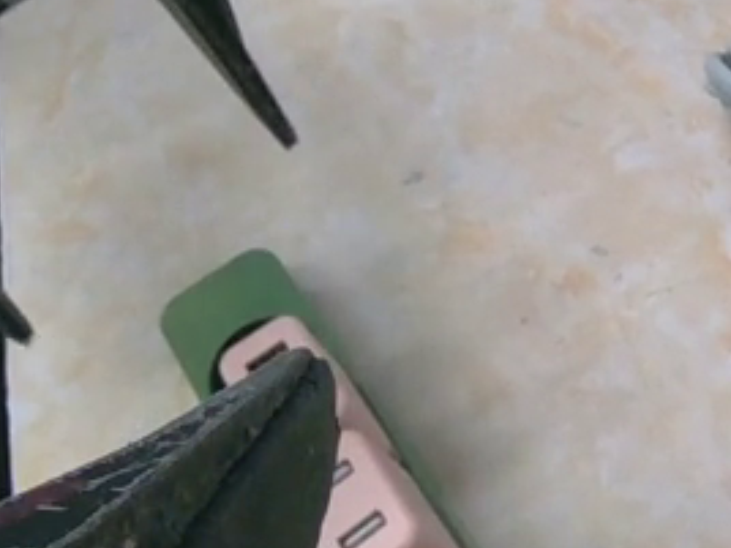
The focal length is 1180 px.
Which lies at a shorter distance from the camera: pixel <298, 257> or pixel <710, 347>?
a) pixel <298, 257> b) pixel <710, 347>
b
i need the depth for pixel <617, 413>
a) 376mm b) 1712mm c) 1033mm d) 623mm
a
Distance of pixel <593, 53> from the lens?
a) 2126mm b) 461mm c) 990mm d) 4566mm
b
